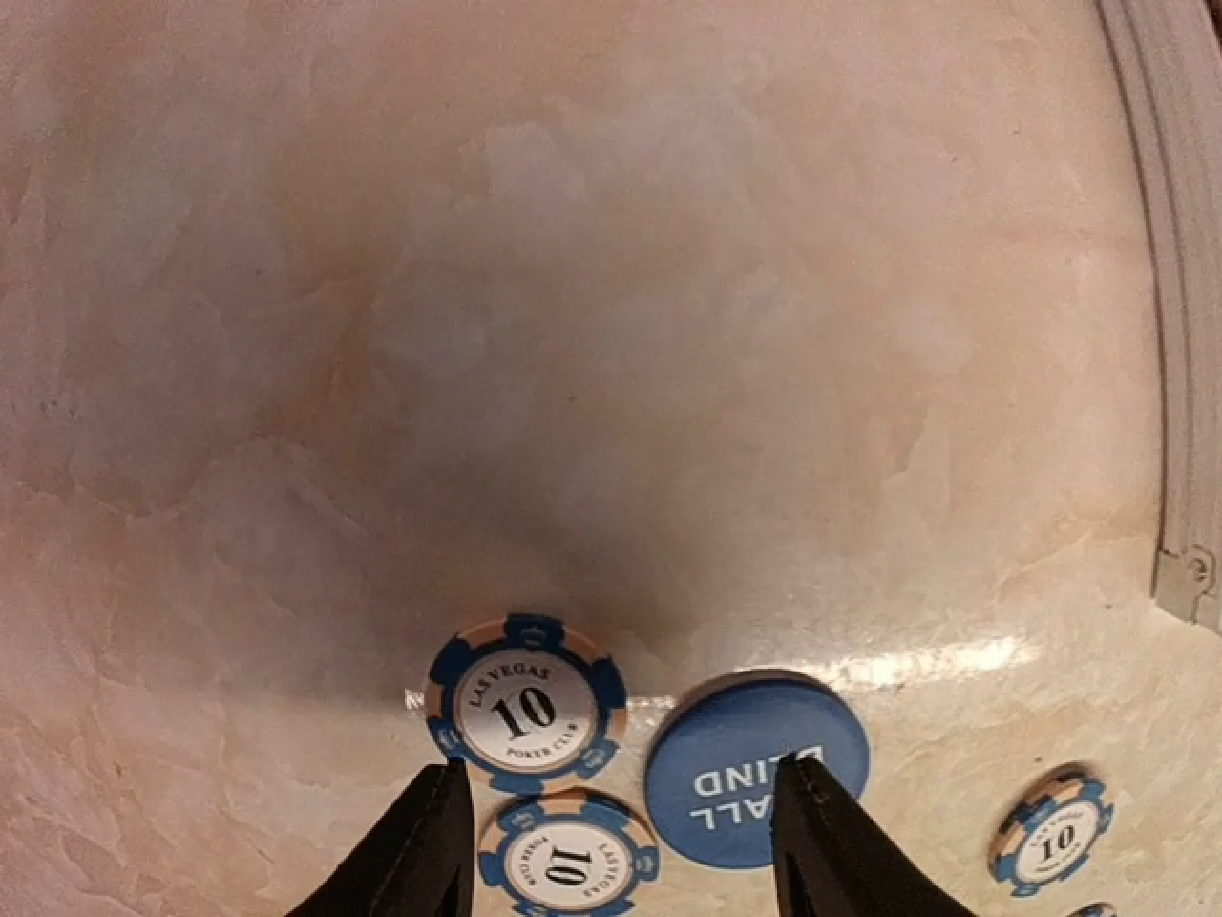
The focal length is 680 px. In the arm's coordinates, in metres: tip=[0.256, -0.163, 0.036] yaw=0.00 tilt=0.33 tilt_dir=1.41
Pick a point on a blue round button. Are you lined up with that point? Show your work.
Blue round button: pixel (711, 772)
Spot straight below the gripper: (610, 701)
Gap right in the image ≈ 0.020 m
Gap up in the image ≈ -0.018 m
Image right, in the arm's axes = (cos(yaw), sin(yaw)) = (cos(0.00), sin(0.00)) = (1.000, 0.000)
Image up, in the arm's axes = (-sin(yaw), cos(yaw)) = (0.000, 1.000)
Move = gap right × image right + gap up × image up = 0.020 × (1.000, 0.000) + (-0.018) × (0.000, 1.000) = (0.020, -0.018) m
Target = tip + move = (0.256, -0.163) + (0.020, -0.018) = (0.276, -0.181) m
Distance to move = √(0.020² + (-0.018)²) = 0.027 m
Lined up (within 0.02 m)? 0.027 ≥ 0.02, so no
